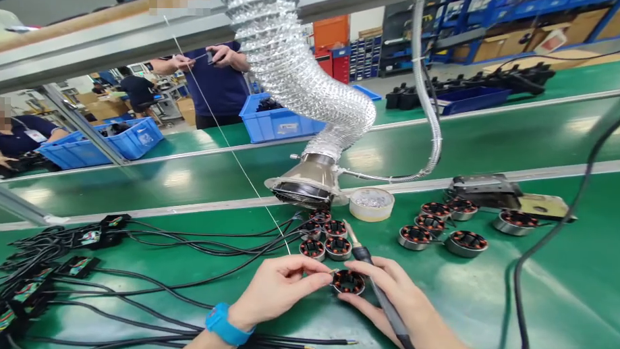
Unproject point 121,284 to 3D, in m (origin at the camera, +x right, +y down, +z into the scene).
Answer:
(-0.375, 0.295, 0.347)

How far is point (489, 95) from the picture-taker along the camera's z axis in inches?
36.84

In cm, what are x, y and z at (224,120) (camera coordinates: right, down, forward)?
(-47.3, -40.0, 110.1)

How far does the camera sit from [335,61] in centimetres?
371.3

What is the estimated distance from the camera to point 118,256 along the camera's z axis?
41.2 centimetres

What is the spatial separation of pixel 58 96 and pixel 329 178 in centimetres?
100.6

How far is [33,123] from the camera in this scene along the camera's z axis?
41.39 inches

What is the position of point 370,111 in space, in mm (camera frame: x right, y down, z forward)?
(103, -151, 419)

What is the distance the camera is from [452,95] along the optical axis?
989mm

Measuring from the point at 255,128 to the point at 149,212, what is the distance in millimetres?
562

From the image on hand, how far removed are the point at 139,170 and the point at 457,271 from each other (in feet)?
3.98

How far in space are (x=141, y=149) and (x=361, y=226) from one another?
3.644ft

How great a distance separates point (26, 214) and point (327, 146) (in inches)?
37.86

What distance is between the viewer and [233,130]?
1.15 m

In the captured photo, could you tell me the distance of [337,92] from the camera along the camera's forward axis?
1.137 ft

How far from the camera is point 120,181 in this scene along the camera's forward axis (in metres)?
0.94

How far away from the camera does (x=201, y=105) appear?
1.17m
